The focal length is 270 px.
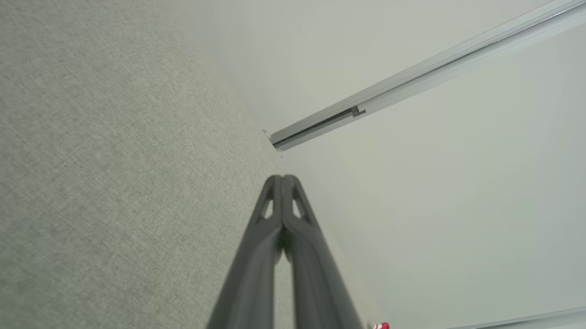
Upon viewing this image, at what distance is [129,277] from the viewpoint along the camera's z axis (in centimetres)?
16.6

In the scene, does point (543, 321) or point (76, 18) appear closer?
point (76, 18)

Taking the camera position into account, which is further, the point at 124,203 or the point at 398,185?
the point at 398,185

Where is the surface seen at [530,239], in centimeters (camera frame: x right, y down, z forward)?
(73.3, 23.3, 81.1)

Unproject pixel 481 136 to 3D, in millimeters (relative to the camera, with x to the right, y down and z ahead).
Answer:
(480, -73, 681)

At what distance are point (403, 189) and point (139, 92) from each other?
745 mm

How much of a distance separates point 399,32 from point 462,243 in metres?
0.689

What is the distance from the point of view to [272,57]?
26.14 inches

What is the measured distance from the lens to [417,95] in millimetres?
658

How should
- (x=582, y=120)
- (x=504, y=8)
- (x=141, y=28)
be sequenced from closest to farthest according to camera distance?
(x=141, y=28) < (x=504, y=8) < (x=582, y=120)

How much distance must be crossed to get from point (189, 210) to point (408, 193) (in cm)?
72.2

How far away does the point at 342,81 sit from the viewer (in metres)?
0.667

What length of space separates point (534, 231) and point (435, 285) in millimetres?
367

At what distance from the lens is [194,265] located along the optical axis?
0.686 feet

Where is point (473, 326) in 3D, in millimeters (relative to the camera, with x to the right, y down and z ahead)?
(720, 649, 1052)

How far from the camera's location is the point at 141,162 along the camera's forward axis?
0.665ft

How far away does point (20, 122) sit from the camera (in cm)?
14.4

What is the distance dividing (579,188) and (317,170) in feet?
2.345

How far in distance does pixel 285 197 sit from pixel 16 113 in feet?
0.552

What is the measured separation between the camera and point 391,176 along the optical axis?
78.4 cm

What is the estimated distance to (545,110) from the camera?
0.625 metres

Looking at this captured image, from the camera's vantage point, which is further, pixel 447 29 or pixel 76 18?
pixel 447 29

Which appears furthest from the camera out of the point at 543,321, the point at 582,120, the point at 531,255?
the point at 543,321
